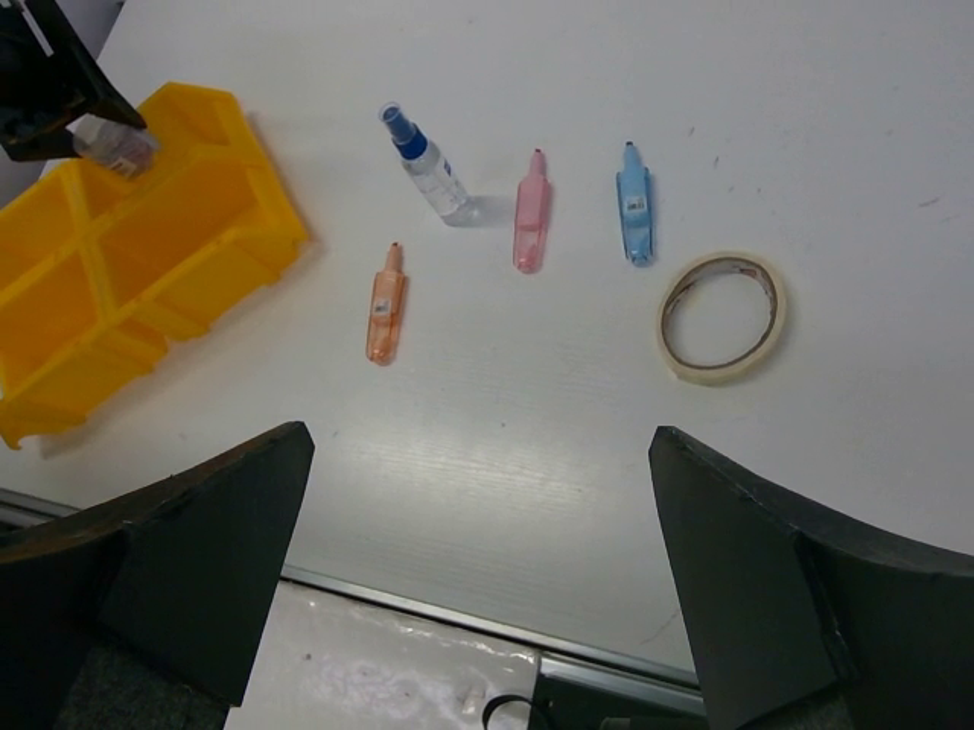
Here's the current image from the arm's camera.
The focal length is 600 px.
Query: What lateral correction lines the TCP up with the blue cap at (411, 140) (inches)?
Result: For the blue cap at (411, 140): 2.4in left.
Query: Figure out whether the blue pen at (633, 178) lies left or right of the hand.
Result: Right, judging by the image.
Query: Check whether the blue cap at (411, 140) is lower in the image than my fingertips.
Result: Nope.
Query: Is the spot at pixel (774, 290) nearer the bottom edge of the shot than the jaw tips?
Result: Nope.
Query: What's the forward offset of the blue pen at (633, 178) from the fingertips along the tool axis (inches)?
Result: I'd say 13.2in.
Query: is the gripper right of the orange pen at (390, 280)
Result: yep
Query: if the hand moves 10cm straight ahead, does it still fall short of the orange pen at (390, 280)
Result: yep
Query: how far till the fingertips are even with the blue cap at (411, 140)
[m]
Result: Around 0.322m to go.
